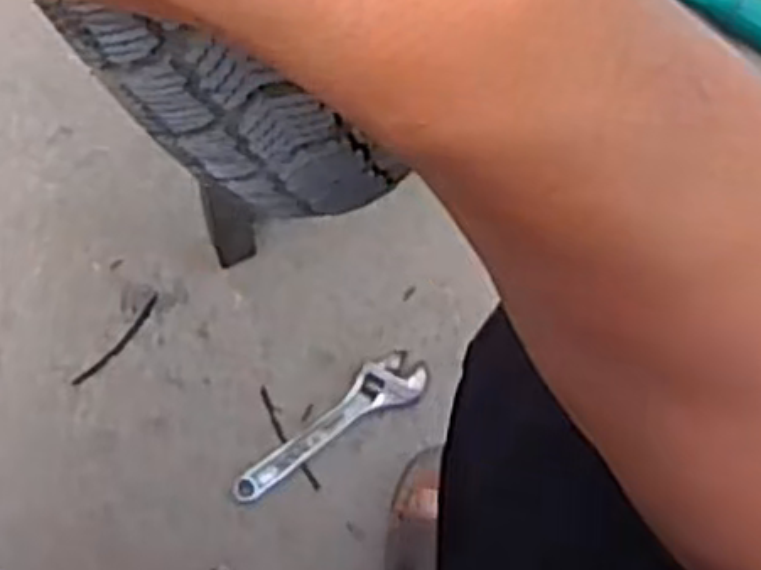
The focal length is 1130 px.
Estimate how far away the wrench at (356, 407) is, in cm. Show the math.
Edges: (232, 488), (427, 367)
True span across the view ≈ 14.6 cm
Span in pixels = √((427 − 232)² + (488 − 367)²) = 229 px
Distance from the camera = focal length × true span / span in pixels = 1130 × 14.6 / 229 = 72.0 cm
